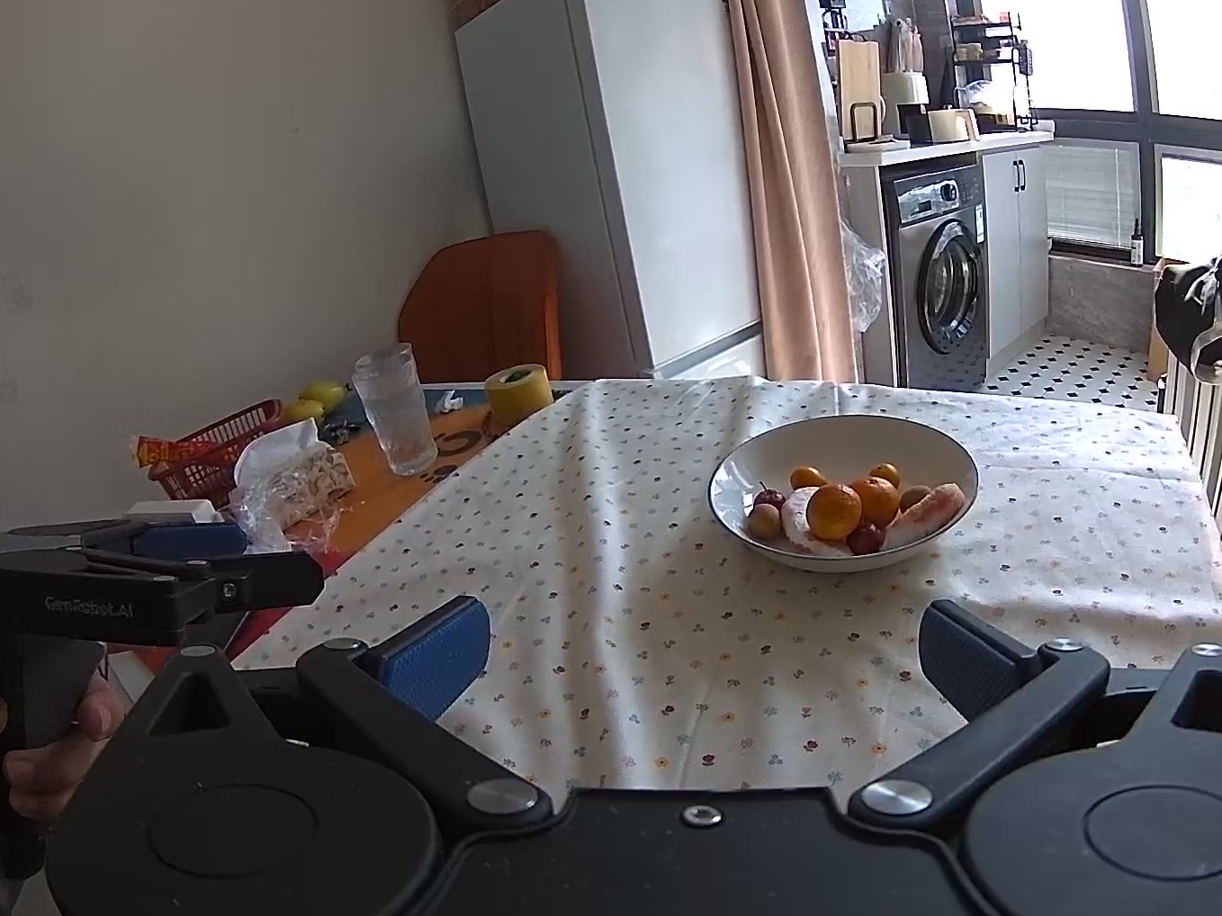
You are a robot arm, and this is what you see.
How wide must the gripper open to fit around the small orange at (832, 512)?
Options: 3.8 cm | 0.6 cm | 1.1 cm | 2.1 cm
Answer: 3.8 cm
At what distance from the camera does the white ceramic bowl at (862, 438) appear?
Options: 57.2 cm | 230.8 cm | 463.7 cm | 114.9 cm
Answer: 57.2 cm
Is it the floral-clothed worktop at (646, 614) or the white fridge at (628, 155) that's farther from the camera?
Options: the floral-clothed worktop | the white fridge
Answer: the white fridge
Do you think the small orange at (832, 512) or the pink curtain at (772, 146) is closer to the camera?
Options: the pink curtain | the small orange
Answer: the small orange
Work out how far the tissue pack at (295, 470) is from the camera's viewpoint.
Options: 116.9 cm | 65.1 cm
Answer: 65.1 cm
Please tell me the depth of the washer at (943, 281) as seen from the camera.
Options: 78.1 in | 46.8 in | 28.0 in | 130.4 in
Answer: 78.1 in
